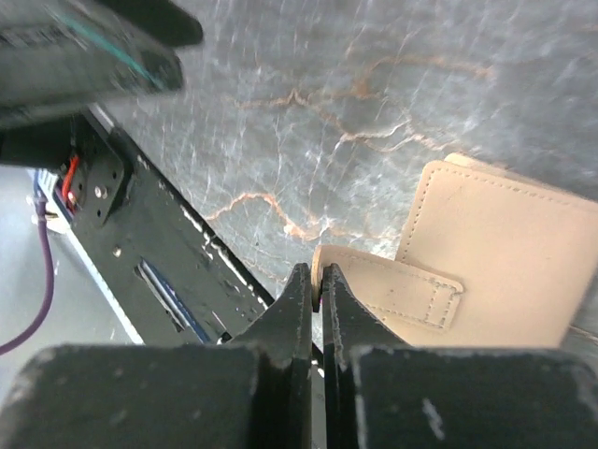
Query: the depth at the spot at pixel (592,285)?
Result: 15.9 cm from the camera.
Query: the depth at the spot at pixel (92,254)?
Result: 38.0 cm from the camera.
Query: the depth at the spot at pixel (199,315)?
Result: 30.2 cm from the camera.
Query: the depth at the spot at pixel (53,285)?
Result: 42.2 cm from the camera.
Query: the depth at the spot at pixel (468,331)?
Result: 15.5 cm from the camera.
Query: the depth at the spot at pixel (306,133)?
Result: 24.5 cm from the camera.
